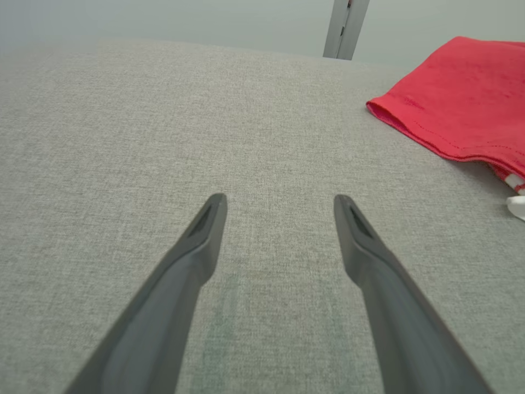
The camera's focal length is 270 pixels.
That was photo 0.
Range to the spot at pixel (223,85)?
The spot at pixel (223,85) appears at a camera distance of 0.260m.
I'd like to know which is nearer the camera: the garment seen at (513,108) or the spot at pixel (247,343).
Of the garment seen at (513,108) and the spot at pixel (247,343), the camera is closer to the spot at pixel (247,343).
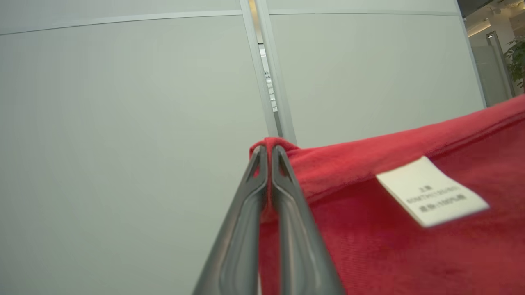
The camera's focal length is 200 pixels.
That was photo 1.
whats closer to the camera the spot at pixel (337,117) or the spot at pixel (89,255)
Between the spot at pixel (337,117) and the spot at pixel (89,255), the lens is nearest to the spot at pixel (89,255).
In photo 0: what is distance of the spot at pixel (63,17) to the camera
The spot at pixel (63,17) sits 0.559m from the camera.
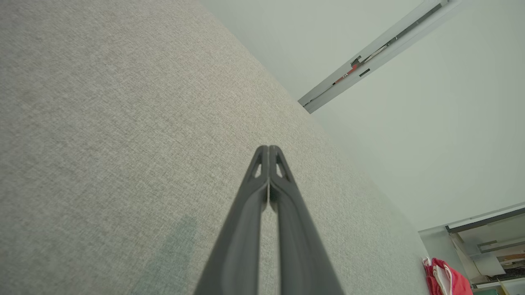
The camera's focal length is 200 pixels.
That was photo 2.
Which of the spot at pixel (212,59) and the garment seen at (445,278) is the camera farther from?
Of the two, the spot at pixel (212,59) and the garment seen at (445,278), the farther is the garment seen at (445,278).
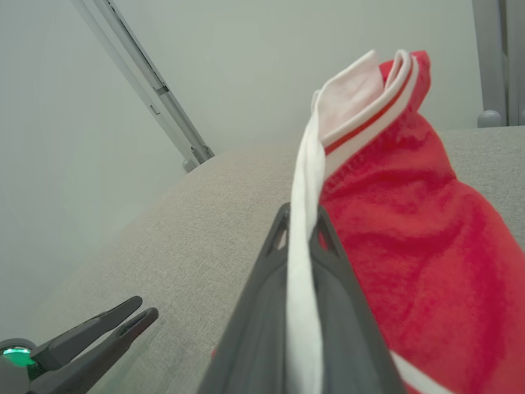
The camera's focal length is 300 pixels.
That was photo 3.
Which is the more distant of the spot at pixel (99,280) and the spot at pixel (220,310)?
Between the spot at pixel (99,280) and the spot at pixel (220,310), the object deeper in the scene is the spot at pixel (99,280).
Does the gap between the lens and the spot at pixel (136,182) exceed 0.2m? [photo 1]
yes
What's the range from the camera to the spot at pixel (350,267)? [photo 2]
From the look of it, the spot at pixel (350,267) is 0.246m from the camera.
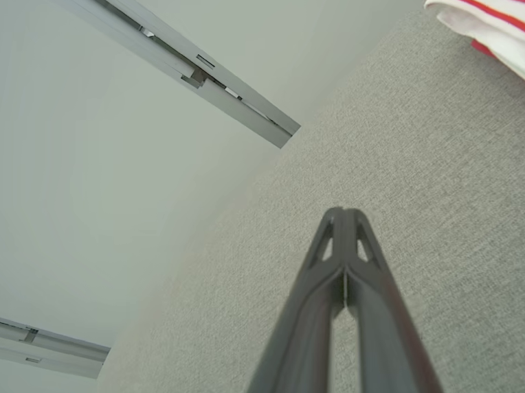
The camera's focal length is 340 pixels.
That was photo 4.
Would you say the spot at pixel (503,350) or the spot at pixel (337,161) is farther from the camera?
Between the spot at pixel (503,350) and the spot at pixel (337,161), the object deeper in the scene is the spot at pixel (337,161).
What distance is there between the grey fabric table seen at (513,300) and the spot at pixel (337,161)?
In the real scene, the grey fabric table seen at (513,300) and the spot at pixel (337,161) are separated by 0.180m, point to point.
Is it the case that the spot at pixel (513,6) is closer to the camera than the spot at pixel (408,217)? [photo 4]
yes
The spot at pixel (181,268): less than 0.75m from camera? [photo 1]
yes
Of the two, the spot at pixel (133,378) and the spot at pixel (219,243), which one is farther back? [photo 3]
From the camera's viewpoint, the farther of the spot at pixel (133,378) and the spot at pixel (219,243) is the spot at pixel (219,243).
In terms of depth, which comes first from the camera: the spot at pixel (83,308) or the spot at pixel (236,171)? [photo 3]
Between the spot at pixel (83,308) and the spot at pixel (236,171), the one more in the foreground is the spot at pixel (83,308).
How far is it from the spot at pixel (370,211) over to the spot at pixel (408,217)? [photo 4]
Straight-line distance, the spot at pixel (370,211) to the spot at pixel (408,217): 0.033m.
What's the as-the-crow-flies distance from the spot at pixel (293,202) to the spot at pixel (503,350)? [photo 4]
The Euclidean distance from the spot at pixel (293,202) to the spot at pixel (503,350) measures 0.213m.
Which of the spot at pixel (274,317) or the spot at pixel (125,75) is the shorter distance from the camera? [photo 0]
Weighing the spot at pixel (274,317) against the spot at pixel (125,75) for camera distance, the nearer is the spot at pixel (274,317).
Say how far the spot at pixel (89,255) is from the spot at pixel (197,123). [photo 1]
The Euclidean distance from the spot at pixel (89,255) to the spot at pixel (197,123) measures 0.440m.
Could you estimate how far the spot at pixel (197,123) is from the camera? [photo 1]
The spot at pixel (197,123) has a depth from the camera of 0.580m.
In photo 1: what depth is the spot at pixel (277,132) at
Measured from the camera, the spot at pixel (277,132) is 0.638m away.
